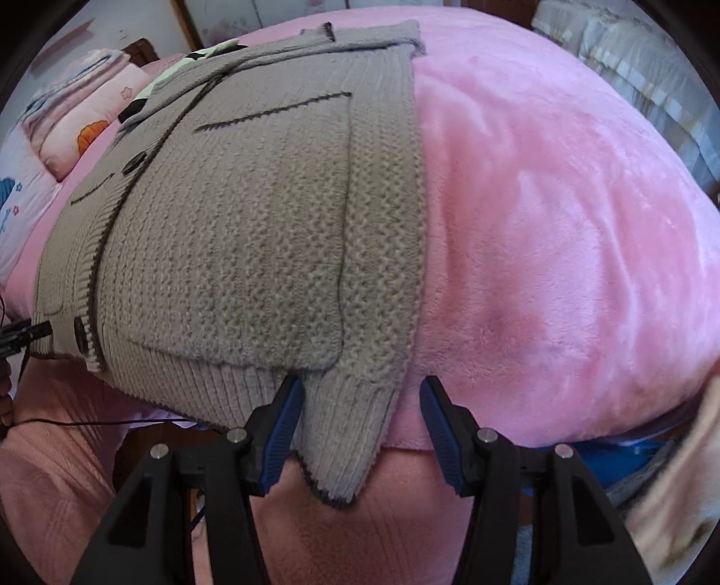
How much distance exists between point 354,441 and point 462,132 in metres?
0.169

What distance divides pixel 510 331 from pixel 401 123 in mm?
114

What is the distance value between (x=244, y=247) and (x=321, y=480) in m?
0.106

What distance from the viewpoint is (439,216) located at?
111mm

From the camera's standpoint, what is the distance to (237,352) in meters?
0.112

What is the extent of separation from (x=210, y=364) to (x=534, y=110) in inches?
10.57

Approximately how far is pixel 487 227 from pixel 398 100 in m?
0.099

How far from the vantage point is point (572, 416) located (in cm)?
9.2

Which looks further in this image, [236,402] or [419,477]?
[236,402]

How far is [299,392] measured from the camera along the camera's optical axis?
0.106 m

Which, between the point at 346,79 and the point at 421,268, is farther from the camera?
the point at 346,79

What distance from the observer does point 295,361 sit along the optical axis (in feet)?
0.355

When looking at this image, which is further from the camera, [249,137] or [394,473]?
[249,137]

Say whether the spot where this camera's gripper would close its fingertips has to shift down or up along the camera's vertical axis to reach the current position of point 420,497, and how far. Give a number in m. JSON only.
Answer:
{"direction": "down", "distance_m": 0.044}

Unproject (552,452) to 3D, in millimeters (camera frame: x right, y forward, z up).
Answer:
(60, 62, -44)

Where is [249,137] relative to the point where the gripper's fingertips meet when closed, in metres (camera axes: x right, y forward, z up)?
(-0.068, 0.003, 0.141)

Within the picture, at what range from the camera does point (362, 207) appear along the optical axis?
10.6cm

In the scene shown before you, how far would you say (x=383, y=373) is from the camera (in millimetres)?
99

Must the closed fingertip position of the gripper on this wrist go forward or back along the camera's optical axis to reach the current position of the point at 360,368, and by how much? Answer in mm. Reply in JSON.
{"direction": "back", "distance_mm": 28}

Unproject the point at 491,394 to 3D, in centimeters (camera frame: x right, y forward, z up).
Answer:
(5.4, 10.1, -3.5)

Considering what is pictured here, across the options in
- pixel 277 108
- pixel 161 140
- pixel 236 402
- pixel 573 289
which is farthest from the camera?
pixel 161 140

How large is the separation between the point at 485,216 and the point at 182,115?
1.027ft

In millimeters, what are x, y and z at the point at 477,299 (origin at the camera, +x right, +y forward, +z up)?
(47, 104, 4)

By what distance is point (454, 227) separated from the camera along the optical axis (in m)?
0.110

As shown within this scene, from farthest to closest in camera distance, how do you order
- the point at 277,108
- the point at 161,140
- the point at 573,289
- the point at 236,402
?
the point at 161,140, the point at 277,108, the point at 236,402, the point at 573,289

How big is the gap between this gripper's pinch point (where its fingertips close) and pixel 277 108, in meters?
0.183

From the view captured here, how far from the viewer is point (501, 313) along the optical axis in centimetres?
10.1
